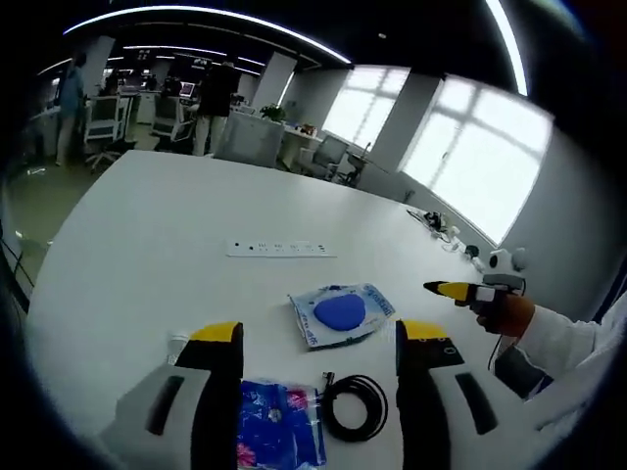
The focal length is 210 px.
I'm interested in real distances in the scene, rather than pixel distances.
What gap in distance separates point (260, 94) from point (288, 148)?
270.5cm

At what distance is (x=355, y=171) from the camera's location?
3.017 metres

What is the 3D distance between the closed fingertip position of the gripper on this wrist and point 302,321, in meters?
0.215

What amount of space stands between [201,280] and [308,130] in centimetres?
360.8

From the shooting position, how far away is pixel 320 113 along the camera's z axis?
432.9cm

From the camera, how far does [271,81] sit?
438.6cm

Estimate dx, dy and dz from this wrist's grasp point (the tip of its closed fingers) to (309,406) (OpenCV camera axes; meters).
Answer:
(-0.012, 0.182, 0.080)

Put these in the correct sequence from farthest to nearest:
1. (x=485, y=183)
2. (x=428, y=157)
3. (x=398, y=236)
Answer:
1. (x=428, y=157)
2. (x=485, y=183)
3. (x=398, y=236)

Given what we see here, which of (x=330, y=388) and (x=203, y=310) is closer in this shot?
(x=330, y=388)

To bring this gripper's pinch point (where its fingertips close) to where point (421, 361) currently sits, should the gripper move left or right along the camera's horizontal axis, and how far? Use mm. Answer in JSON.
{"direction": "right", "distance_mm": 45}

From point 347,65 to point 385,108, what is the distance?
6.290ft

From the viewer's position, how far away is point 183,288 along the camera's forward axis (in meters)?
0.283

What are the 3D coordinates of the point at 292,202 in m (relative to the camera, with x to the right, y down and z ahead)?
(-0.098, -0.111, 0.729)

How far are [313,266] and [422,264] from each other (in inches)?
20.23

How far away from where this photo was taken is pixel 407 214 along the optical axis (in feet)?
4.382

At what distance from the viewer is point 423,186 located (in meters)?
2.367

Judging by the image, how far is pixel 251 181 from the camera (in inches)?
29.16

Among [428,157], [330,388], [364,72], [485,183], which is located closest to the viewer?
[330,388]

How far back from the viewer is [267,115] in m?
3.052

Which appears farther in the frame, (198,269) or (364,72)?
(364,72)

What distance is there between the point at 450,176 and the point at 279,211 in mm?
2345

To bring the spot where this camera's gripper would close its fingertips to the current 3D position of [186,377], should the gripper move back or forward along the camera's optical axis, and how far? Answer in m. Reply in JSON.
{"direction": "back", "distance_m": 0.075}

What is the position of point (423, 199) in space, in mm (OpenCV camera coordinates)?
(1320, -433, 2370)

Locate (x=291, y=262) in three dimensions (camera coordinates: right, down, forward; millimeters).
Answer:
(-64, 67, 461)

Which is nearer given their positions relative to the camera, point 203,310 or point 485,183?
point 203,310

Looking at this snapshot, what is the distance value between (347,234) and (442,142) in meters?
2.401

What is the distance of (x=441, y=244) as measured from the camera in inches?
44.86
